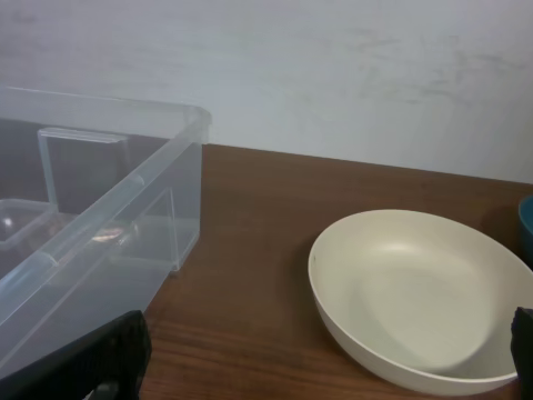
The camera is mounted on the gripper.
**Question:** Is the gripper currently to the right of the bowl seen at (420, 285), so that it must move left?
**Answer:** no

**Question:** How far is it, along the gripper's heading, from the fingertips to the bowl seen at (420, 285)? A rough figure will do.
**Answer:** ~0.22 m

**Question:** how far r the fingers from the container seen at (87, 161)
A rough figure will do.
**Answer:** ~0.39 m

